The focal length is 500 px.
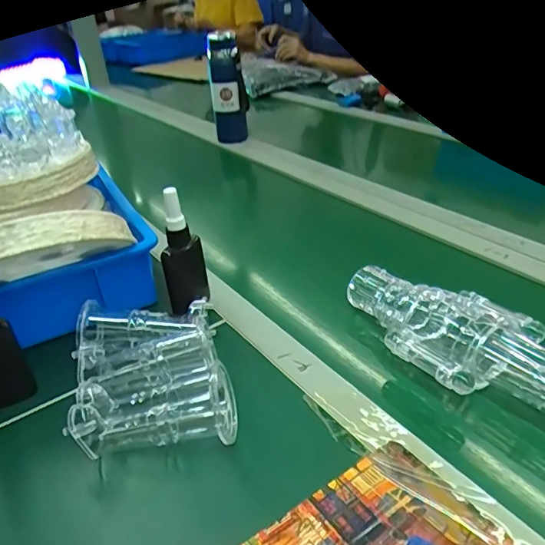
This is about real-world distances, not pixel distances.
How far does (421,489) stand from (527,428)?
146 millimetres

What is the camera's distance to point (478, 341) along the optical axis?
448 mm

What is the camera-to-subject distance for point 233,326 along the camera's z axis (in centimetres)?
59.2

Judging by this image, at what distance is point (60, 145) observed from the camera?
0.690m

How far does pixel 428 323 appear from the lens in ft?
1.590

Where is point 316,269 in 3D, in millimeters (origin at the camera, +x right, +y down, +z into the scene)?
(123, -7, 1394)

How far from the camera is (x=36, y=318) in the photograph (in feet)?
1.826

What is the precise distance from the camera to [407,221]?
78.8 cm

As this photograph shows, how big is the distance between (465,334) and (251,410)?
0.690 ft

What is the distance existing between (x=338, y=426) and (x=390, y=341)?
4.09 inches

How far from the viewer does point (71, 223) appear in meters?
0.490

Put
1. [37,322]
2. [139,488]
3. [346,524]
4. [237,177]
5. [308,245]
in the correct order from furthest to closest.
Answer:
[308,245], [237,177], [37,322], [139,488], [346,524]

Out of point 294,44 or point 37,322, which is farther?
point 294,44

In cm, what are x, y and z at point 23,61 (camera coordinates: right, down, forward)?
(-117.1, -99.1, 235.9)

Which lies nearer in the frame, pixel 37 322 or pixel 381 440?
pixel 381 440

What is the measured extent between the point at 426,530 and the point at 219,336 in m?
0.288

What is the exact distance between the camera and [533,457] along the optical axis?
459mm

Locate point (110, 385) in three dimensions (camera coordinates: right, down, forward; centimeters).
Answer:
(-15.6, 11.0, 48.5)

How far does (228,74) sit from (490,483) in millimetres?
957

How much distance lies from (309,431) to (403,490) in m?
0.125

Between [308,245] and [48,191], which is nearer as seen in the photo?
[48,191]

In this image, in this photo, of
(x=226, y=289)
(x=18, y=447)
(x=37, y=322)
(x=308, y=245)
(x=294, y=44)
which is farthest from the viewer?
(x=294, y=44)

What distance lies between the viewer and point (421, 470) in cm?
39.8
